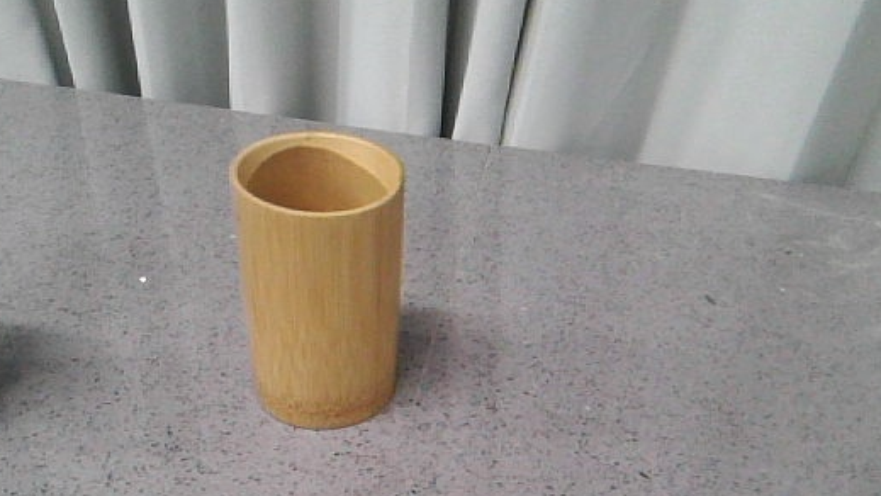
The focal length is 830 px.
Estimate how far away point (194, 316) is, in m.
0.503
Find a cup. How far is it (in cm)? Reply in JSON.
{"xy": [319, 216], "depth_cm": 35.2}
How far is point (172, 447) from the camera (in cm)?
41.9
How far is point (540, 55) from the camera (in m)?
0.658
